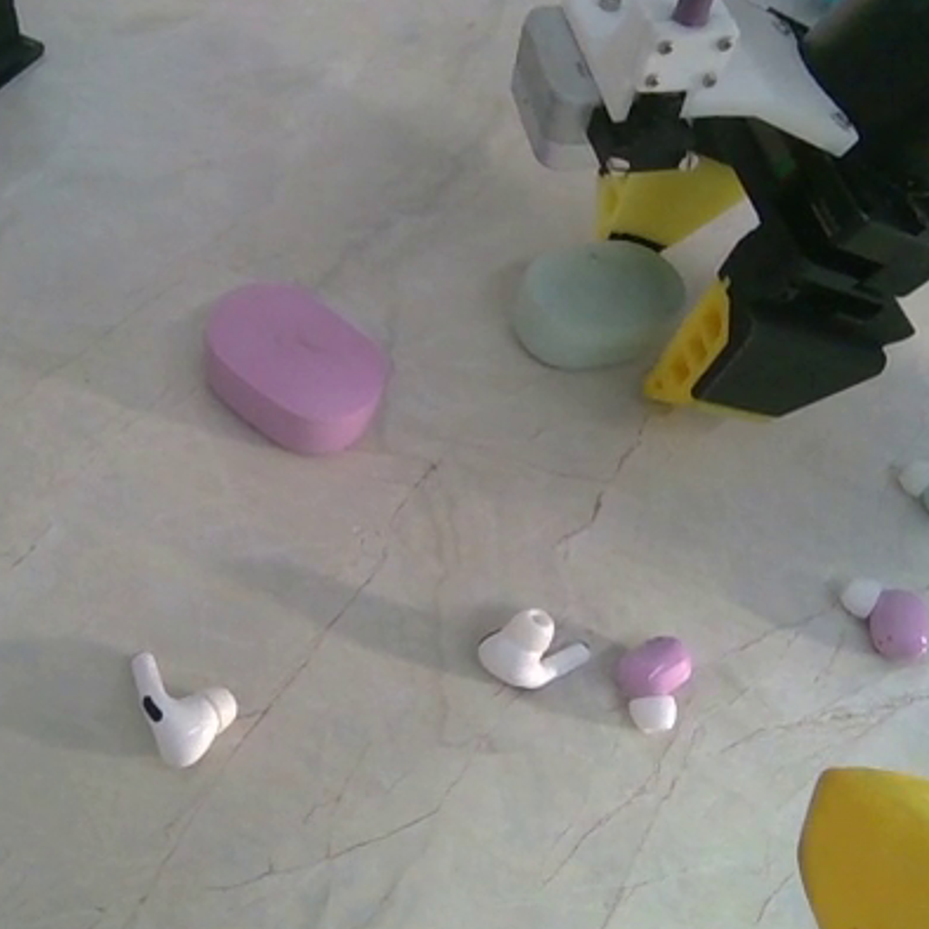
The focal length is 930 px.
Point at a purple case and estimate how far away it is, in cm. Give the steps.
Location: (295, 371)
Edge pixels: (212, 308), (369, 426)
Span in pixels = √((369 − 212)² + (426 − 308)²) = 196 px
True span ≈ 6.0 cm
Depth = focal length × true span ÷ span in pixels = 930 × 6.0 ÷ 196 = 28.5 cm
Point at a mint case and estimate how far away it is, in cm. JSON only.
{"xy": [597, 305], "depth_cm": 31.8}
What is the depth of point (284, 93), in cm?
38.9
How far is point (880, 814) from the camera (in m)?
0.080
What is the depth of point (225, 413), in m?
0.296
